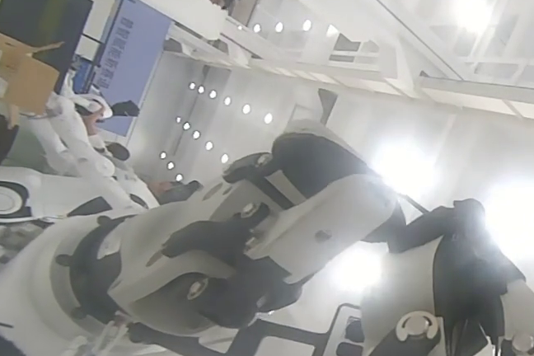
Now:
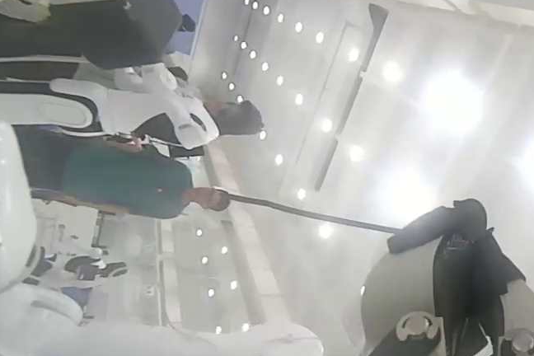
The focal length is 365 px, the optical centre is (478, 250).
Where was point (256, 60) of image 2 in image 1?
[200, 140]
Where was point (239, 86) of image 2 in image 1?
[179, 164]
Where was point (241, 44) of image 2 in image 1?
[184, 125]
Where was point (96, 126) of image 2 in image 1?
[25, 211]
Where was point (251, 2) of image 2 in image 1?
[197, 87]
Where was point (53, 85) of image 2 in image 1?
out of view
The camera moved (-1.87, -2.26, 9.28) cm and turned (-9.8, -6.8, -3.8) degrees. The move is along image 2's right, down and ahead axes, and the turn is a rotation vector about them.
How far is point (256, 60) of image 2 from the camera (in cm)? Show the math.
Match in image 1: (200, 140)
Lens distortion: small
Corrected for the turn = (200, 140) rotated by (9.8, 6.8, 3.8) degrees = (256, 62)
Shift in y = 62 − 60 = 2 px, too small to triangulate
Estimated depth ≈ 633.8 cm
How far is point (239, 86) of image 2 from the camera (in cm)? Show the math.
Match in image 1: (179, 164)
Lens distortion: small
Corrected for the turn = (179, 164) rotated by (9.8, 6.8, 3.8) degrees = (239, 87)
Shift in y = 87 − 86 = 1 px, too small to triangulate
Estimated depth ≈ 646.8 cm
